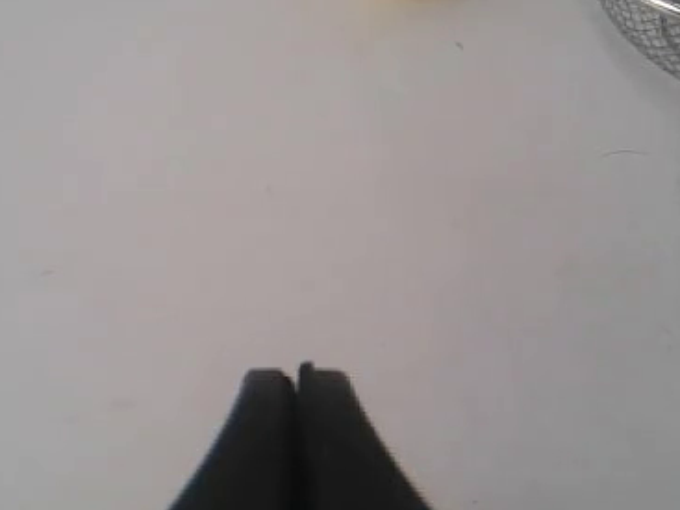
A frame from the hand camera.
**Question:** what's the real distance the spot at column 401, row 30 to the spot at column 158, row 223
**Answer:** 154 millimetres

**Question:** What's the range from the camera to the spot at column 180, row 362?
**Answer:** 290 millimetres

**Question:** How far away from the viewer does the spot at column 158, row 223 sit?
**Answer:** 334 millimetres

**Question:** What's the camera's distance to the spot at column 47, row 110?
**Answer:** 387 millimetres

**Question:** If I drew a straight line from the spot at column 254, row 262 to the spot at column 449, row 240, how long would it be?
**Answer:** 68 millimetres

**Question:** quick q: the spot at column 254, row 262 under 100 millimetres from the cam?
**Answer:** no

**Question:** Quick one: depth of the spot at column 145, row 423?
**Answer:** 275 millimetres

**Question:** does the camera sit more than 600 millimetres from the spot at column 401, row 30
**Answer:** no

